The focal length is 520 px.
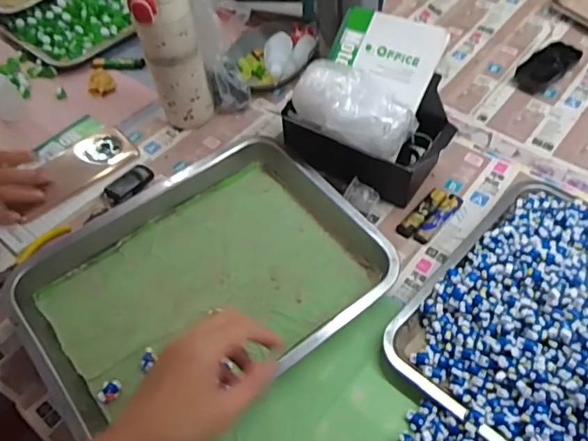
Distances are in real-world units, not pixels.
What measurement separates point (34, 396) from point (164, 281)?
0.568 ft

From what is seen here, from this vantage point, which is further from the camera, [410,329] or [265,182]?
[265,182]

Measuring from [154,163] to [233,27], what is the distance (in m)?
0.26

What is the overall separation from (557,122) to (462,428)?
47.5 centimetres

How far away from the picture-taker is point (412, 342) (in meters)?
0.53

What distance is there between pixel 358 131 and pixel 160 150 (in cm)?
29.5

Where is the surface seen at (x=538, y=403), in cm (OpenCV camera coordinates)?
(22.0, 16.4, 46.1)

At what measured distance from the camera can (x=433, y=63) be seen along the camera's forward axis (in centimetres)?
64.3

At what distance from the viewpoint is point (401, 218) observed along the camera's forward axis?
63.9 centimetres

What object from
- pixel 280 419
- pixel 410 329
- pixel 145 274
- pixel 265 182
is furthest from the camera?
pixel 265 182

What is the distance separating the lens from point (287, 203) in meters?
0.64

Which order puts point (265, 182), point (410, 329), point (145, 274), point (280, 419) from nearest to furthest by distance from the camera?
point (280, 419), point (410, 329), point (145, 274), point (265, 182)

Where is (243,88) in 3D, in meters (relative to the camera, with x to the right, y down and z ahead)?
(-0.072, -0.186, 0.735)

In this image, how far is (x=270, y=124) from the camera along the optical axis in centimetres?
73.7

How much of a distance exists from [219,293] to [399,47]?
0.38 meters

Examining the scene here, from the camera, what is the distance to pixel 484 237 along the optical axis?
57.8 centimetres

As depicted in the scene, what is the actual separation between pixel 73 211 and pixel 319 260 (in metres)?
0.33

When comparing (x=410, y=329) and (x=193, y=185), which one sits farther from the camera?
(x=193, y=185)

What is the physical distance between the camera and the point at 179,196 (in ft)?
2.09

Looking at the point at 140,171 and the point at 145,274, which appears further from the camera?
the point at 140,171

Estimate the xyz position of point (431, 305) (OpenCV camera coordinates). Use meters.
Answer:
(0.141, 0.088, 0.532)

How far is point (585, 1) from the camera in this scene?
888 mm

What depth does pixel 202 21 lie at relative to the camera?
2.175 feet
